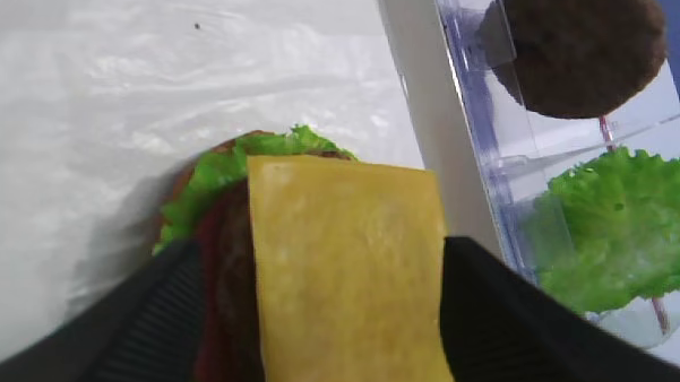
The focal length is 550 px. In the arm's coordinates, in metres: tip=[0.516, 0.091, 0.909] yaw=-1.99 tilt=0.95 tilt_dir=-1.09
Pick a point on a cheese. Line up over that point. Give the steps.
Cheese: at (349, 234)
Going straight down, the gripper lands at: (223, 288)
Offset right in the image: about 0.037 m
Offset up in the image: about 0.018 m
Image right, in the arm's axes = (cos(yaw), sin(yaw)) = (cos(-1.99), sin(-1.99)) = (-0.407, -0.913)
Image up, in the arm's axes = (-sin(yaw), cos(yaw)) = (0.913, -0.407)
Move = offset right * image right + offset up * image up = 0.037 * (-0.407, -0.913) + 0.018 * (0.913, -0.407) = (0.001, -0.041) m
New position = tip + move = (0.516, 0.091) + (0.001, -0.041) = (0.517, 0.050) m
Length of the move = sqrt(0.001^2 + (-0.041)^2) = 0.041 m
Lined up before the move (within 0.02 m)? 0.041 >= 0.02, so no
